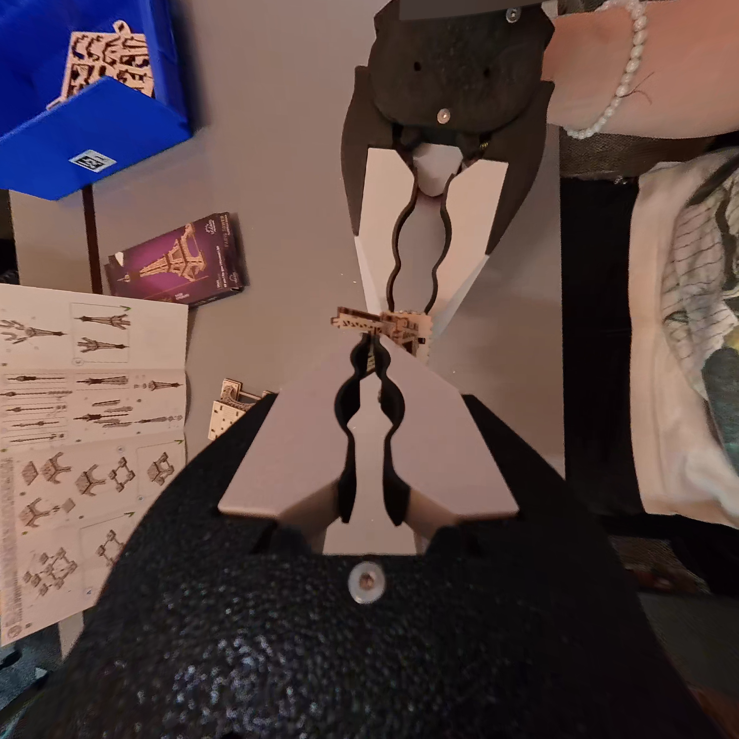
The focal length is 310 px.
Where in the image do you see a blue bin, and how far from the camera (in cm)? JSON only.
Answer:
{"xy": [80, 100], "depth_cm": 30.1}

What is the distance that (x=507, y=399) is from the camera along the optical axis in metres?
0.304

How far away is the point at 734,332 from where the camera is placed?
8.94 inches

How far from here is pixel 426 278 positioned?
1.045ft

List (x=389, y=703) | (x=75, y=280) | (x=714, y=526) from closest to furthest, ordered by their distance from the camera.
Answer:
(x=389, y=703), (x=714, y=526), (x=75, y=280)

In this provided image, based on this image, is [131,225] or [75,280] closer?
[131,225]

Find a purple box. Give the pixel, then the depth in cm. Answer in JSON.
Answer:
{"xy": [178, 259], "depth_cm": 38.2}

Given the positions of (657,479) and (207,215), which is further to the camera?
(207,215)

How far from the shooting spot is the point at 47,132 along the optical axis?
33.4 cm

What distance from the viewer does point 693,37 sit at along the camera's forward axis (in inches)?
7.54

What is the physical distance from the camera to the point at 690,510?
32.3 cm

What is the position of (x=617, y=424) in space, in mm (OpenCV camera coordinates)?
(255, 57, 319)

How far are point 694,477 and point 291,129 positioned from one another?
553 millimetres

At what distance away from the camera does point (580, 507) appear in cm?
6.5

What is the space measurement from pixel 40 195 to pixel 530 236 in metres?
0.646

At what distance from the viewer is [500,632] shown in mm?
45

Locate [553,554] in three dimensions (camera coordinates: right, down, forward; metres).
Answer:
(0.034, 0.034, 0.058)

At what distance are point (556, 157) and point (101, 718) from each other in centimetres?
38.9

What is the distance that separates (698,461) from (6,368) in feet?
2.255
